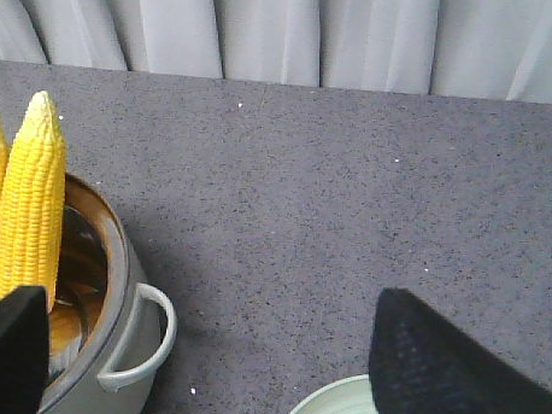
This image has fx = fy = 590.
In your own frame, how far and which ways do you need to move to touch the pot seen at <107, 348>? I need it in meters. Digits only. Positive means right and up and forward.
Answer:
[-0.067, -0.162, 0.212]
